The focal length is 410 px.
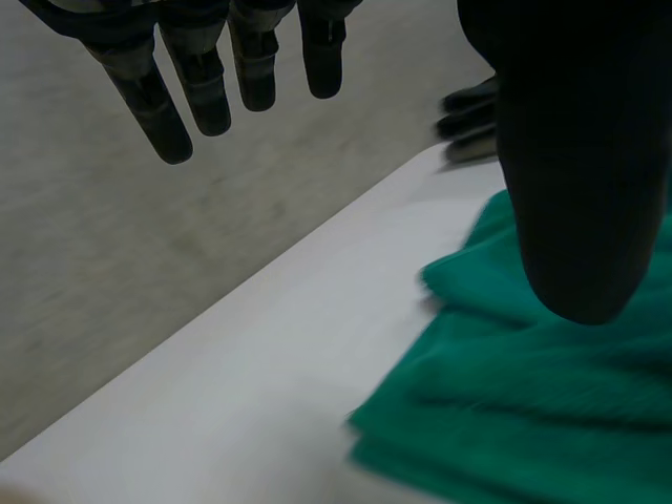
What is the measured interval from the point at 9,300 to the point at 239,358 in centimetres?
32.7

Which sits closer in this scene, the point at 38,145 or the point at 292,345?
the point at 292,345

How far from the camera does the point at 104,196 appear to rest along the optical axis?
23.20 inches

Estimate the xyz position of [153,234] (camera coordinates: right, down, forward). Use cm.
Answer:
(-28.1, -3.2, 63.1)

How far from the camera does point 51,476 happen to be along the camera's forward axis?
0.415 meters

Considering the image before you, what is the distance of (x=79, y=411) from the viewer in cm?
54.4

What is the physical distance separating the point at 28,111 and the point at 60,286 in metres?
0.233

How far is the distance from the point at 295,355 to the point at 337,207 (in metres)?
0.489

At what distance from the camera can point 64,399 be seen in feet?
1.832

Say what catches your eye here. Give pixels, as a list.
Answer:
- towel (525, 410)

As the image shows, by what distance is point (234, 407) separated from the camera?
36.6 centimetres

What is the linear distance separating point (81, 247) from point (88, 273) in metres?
0.038

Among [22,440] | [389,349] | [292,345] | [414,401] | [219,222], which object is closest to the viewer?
[414,401]

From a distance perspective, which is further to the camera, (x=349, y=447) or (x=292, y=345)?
(x=292, y=345)

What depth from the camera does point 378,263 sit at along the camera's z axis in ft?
1.640

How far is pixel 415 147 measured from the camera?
3.237ft

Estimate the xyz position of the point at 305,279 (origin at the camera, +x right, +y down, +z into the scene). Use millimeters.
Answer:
(-45, 34, 575)

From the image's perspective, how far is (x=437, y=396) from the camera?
0.819 ft
